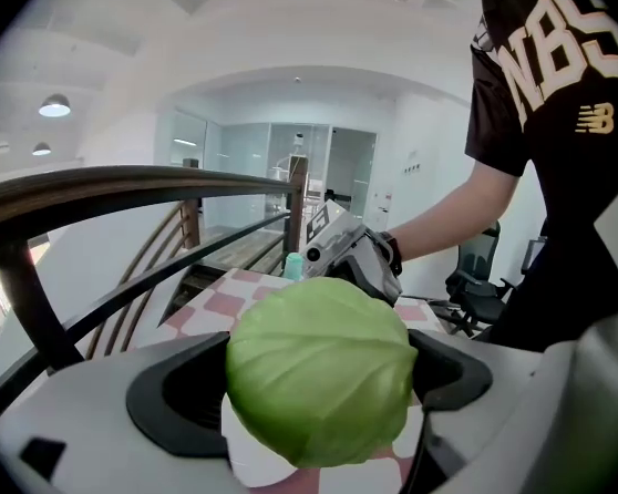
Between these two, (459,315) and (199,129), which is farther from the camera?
(199,129)

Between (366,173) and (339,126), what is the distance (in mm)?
1147

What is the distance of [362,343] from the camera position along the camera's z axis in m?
0.080

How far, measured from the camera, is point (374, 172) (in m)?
3.115

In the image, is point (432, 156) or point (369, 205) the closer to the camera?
point (432, 156)

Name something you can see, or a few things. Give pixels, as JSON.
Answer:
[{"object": "cabbage", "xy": [321, 389]}]

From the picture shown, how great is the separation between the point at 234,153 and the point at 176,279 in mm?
3159

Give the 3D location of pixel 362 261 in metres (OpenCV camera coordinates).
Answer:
(0.052, 0.014, 0.156)

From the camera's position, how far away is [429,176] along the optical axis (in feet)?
4.578

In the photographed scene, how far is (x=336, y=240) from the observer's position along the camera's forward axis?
191 mm

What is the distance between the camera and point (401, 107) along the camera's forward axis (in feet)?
7.333

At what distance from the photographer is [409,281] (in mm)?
1813

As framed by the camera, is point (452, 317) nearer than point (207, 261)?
Yes

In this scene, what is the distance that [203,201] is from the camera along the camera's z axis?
356.4cm

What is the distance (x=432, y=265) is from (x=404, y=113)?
2486 millimetres

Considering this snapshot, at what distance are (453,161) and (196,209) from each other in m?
2.838

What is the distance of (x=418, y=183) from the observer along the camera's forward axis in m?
1.639

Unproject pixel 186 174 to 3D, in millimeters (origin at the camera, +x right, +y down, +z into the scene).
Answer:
(-303, -180, 351)
